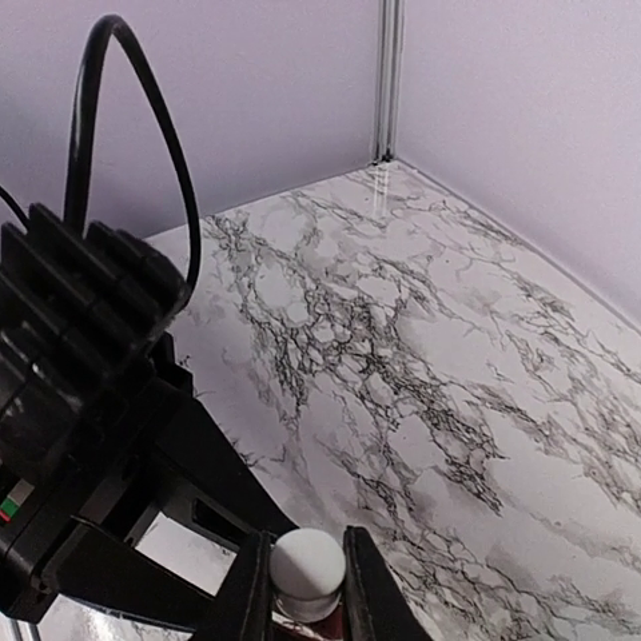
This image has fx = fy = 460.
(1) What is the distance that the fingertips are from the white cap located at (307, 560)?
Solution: Estimated at 1.7 centimetres.
